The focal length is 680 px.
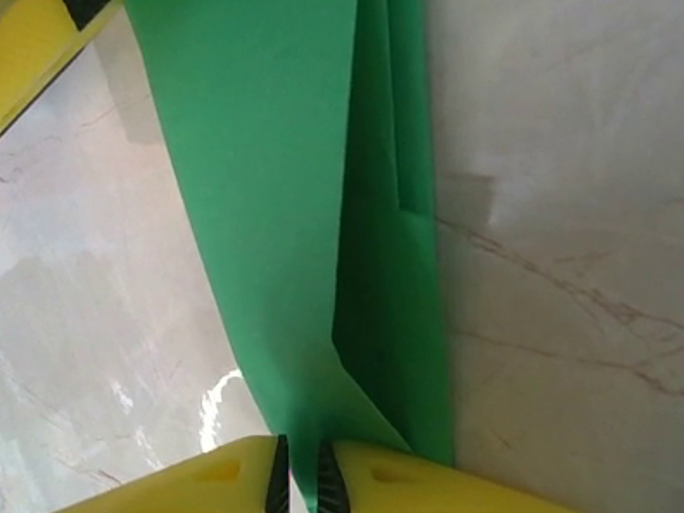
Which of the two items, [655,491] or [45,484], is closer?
[655,491]

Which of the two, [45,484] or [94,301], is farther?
[45,484]

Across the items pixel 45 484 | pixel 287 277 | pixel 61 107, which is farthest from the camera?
pixel 45 484

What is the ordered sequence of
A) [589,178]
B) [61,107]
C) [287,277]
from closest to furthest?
[589,178] → [287,277] → [61,107]

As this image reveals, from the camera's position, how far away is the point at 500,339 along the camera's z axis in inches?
2.84

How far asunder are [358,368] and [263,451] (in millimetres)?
15

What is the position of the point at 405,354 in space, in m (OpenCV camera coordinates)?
(0.007, 0.011, 0.079)

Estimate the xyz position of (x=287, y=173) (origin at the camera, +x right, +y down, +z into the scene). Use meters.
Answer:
(-0.007, -0.010, 0.080)

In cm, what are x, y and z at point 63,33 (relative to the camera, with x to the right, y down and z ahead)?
(-3.1, -2.5, 7.3)

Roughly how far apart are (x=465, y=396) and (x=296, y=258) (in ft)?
0.08

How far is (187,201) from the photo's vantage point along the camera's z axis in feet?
0.31

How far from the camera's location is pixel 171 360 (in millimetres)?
114

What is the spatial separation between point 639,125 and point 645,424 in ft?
0.09

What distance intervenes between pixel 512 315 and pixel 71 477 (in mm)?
130

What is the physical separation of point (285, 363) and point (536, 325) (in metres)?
0.04

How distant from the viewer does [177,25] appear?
82mm

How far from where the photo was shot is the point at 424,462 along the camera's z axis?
81 millimetres

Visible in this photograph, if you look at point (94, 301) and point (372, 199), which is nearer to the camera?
point (372, 199)

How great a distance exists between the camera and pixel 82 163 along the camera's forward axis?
0.11 metres

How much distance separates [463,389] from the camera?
0.254ft

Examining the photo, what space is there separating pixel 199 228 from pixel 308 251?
2.0 cm

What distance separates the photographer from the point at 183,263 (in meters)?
0.10

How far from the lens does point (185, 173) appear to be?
92mm
